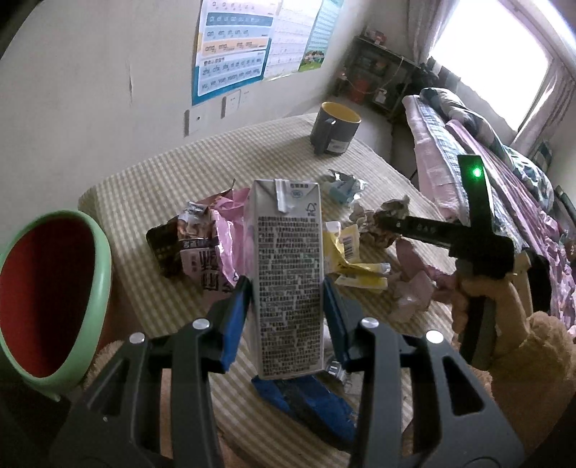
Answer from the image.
Measured across, the white milk carton at (286, 274) comes to 3.8 cm.
The 3D distance between the white milk carton at (286, 274) and the blue wrapper at (306, 403) comes to 13.6 cm.
